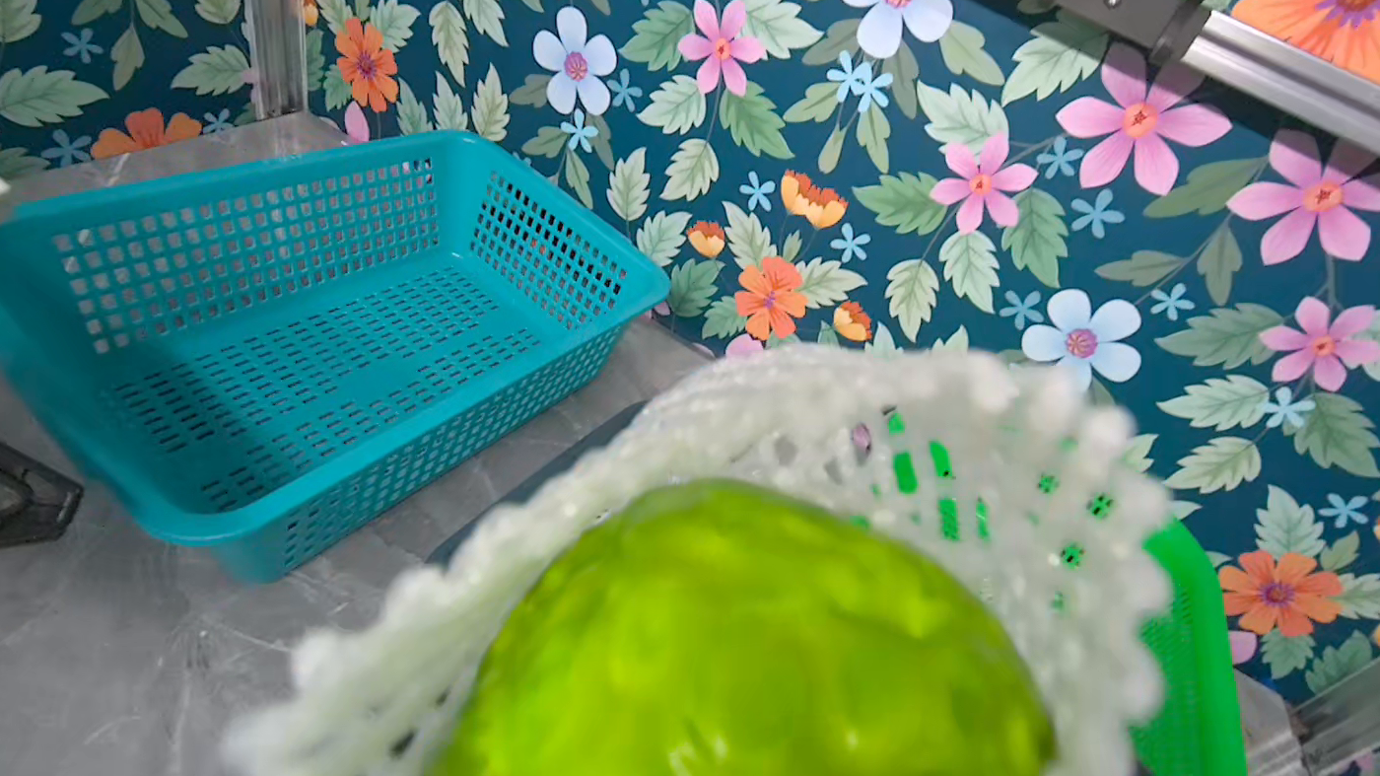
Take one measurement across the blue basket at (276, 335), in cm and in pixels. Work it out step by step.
True size ≈ 36.4 cm
Edge pixels: (64, 447), (515, 160)
Size in the image = √((515 − 64)² + (447 − 160)²) = 535 px
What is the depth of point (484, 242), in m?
0.634
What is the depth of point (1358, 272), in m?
0.443
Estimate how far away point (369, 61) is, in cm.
71.0
